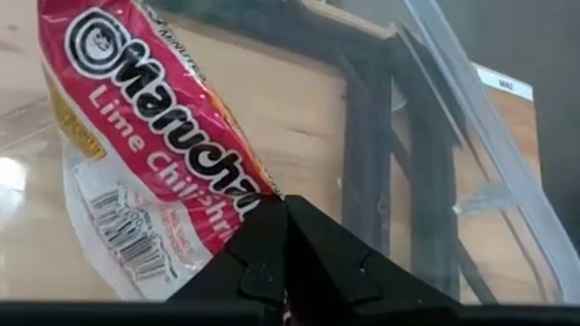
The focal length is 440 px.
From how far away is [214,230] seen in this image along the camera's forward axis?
0.11m

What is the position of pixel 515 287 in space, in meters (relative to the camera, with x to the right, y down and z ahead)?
(0.161, 0.089, 0.341)

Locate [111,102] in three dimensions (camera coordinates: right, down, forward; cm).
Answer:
(-4.5, -1.5, 10.6)

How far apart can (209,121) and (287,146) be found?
162 mm

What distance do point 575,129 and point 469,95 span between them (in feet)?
7.42

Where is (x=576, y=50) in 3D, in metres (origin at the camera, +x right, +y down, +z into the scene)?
(1.340, -0.534, 2.193)

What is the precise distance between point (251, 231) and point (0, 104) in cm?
17.2

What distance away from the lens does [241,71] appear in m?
0.26

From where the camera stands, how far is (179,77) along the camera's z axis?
10.5 centimetres

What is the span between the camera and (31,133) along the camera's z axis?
0.642 feet

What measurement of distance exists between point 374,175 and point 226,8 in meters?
0.14

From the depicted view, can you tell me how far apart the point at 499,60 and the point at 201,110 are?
6.650 feet

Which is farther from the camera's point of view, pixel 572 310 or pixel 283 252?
pixel 283 252

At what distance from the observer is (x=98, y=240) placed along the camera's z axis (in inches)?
4.54

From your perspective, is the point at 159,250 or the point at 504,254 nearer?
the point at 159,250

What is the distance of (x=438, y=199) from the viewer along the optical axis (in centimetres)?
31.9

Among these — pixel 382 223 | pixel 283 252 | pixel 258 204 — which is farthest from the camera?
pixel 382 223

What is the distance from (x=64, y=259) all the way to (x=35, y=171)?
0.04 m

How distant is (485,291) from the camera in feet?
1.07

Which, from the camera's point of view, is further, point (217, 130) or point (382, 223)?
point (382, 223)

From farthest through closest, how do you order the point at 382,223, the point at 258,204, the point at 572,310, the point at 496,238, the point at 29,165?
1. the point at 496,238
2. the point at 382,223
3. the point at 29,165
4. the point at 258,204
5. the point at 572,310

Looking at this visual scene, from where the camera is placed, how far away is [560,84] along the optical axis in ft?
6.77

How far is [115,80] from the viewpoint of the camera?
10.5cm
